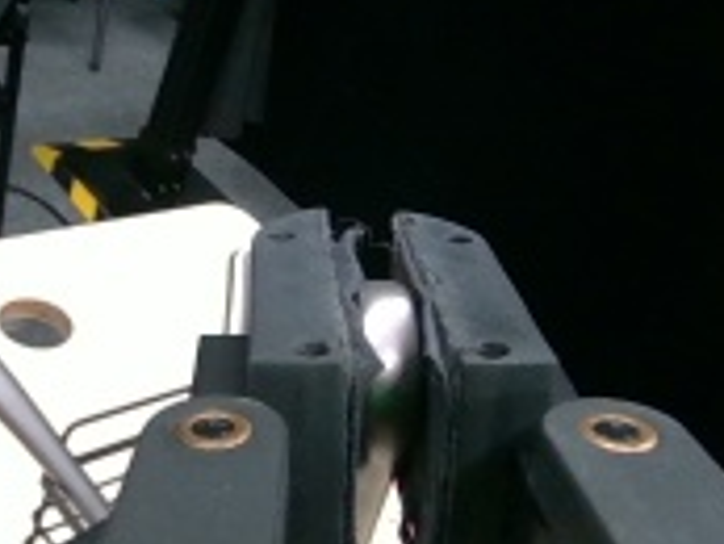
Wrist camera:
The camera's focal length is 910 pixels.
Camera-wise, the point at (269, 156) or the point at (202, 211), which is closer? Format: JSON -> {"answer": "point at (202, 211)"}
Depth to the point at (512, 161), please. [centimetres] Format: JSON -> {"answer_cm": 139}
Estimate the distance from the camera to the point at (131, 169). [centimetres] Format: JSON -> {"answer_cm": 182}
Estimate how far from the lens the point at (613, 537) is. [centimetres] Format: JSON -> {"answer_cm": 6}
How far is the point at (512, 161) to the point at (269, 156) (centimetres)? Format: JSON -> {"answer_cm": 60}
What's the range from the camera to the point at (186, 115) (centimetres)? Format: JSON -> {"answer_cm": 177}
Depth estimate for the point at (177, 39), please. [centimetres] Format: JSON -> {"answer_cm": 173}
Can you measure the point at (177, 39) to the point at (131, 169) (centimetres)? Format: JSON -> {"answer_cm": 28}
